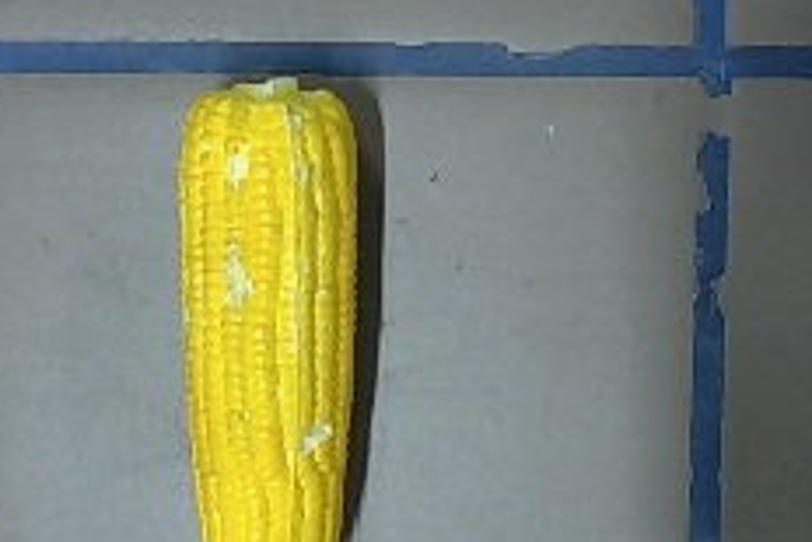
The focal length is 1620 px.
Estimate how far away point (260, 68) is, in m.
0.50
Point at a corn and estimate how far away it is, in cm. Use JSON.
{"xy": [267, 166], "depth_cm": 45.4}
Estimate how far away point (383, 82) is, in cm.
49.7
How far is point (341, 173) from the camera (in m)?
0.47
